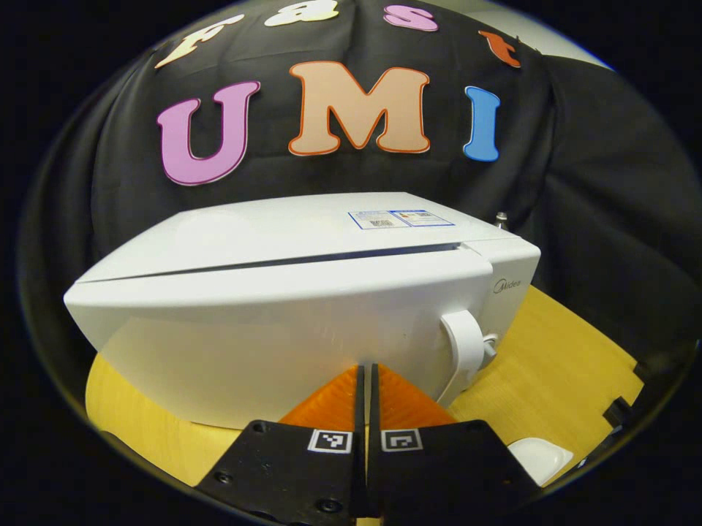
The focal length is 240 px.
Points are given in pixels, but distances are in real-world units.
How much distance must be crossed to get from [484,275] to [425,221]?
0.087 metres

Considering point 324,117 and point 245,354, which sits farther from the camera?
point 324,117

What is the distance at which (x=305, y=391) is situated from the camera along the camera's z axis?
14.1cm

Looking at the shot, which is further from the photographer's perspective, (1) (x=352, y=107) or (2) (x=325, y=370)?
(1) (x=352, y=107)

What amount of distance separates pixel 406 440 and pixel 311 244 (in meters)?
0.129

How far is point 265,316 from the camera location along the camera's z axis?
0.348 feet

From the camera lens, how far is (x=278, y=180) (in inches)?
18.42

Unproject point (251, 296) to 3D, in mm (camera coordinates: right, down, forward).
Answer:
(-47, 18, 102)

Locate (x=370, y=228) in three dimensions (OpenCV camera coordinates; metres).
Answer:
(0.014, -0.030, 0.173)

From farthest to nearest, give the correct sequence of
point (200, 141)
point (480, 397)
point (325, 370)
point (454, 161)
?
1. point (454, 161)
2. point (200, 141)
3. point (480, 397)
4. point (325, 370)

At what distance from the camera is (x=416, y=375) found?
15.2cm

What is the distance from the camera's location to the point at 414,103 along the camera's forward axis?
1.363 feet

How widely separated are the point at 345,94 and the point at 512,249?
500 millimetres

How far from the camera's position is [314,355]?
0.124 metres

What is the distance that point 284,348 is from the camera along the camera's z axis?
118 mm

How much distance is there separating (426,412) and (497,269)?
11.0 centimetres

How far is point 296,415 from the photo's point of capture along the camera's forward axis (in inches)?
3.28

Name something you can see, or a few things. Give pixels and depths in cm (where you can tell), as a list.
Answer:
- white dish (541, 456)
- white microwave oven (293, 292): 10.5 cm
